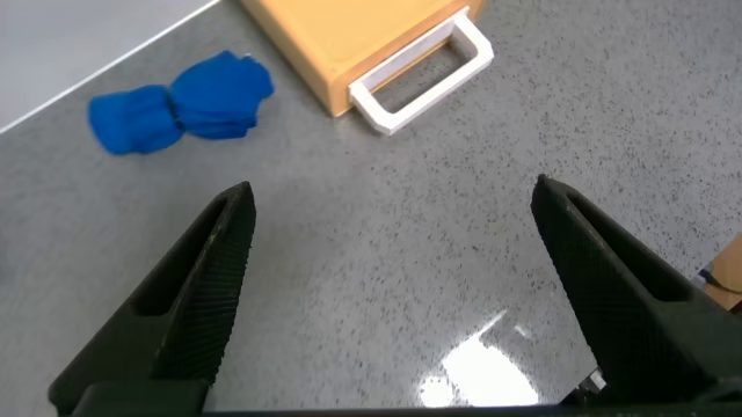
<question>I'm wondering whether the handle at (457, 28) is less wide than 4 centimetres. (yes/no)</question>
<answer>no</answer>
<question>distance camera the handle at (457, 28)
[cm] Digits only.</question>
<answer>37.9</answer>
